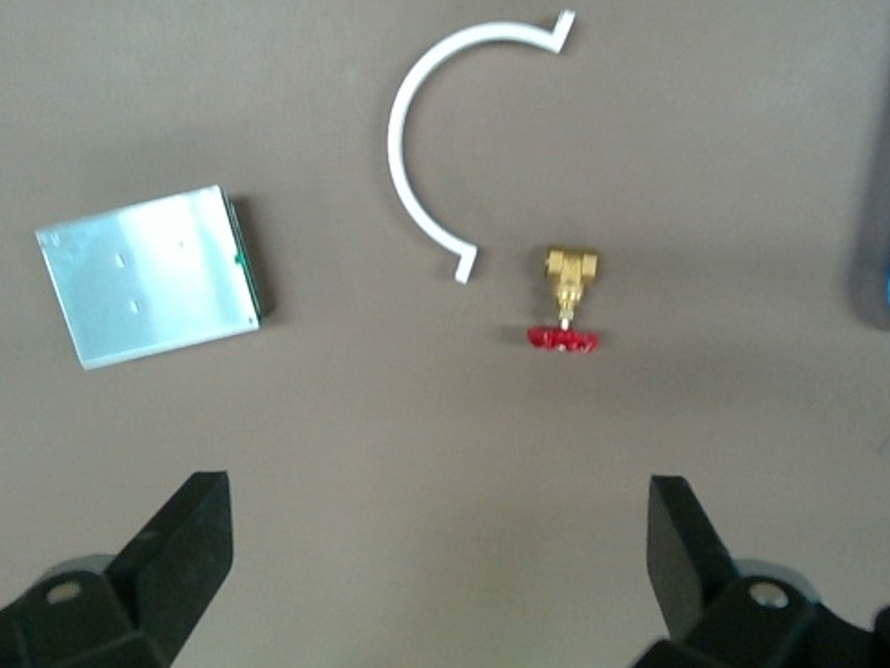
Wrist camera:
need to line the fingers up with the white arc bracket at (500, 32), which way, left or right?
right
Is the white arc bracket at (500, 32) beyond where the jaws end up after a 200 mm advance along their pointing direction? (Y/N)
Y
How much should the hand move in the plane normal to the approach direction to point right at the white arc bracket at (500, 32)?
right by 21 mm and up by 177 mm
